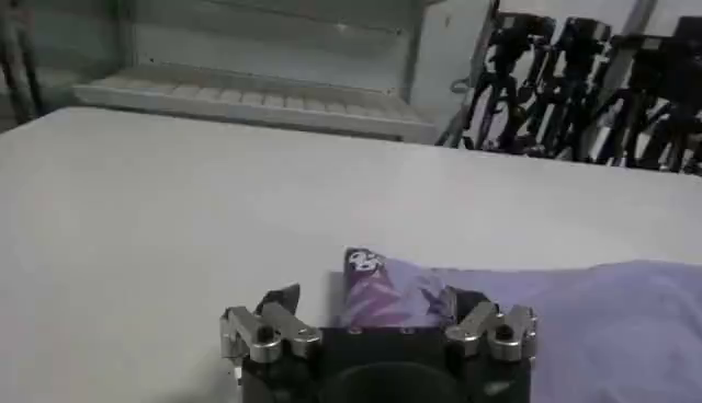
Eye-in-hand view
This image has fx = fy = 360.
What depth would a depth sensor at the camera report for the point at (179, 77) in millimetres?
1087 millimetres
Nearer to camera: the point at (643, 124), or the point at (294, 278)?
the point at (294, 278)
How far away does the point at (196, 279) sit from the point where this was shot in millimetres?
249 millimetres
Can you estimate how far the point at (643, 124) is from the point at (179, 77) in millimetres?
1612 millimetres
